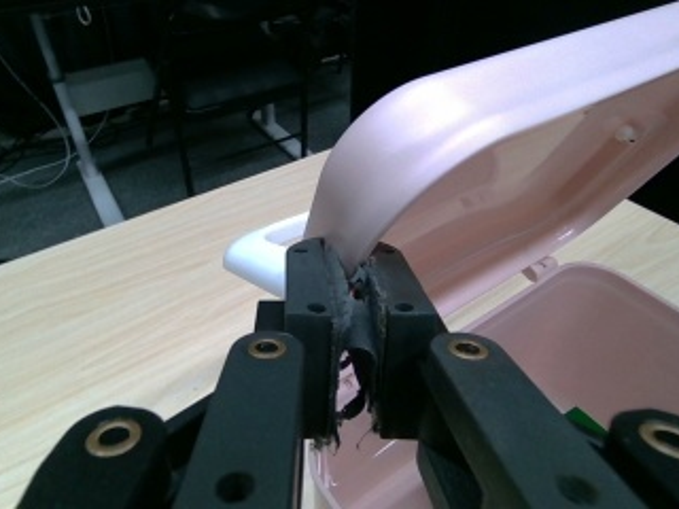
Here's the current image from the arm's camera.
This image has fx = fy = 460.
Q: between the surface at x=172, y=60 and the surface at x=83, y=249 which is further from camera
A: the surface at x=172, y=60
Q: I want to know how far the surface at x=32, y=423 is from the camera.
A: about 321 mm
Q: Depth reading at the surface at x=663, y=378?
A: about 279 mm
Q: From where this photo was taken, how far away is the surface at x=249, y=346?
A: about 71 mm
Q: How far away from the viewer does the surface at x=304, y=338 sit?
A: about 79 mm
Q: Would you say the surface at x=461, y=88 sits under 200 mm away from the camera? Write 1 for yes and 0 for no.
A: 1
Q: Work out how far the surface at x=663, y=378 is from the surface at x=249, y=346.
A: about 294 mm
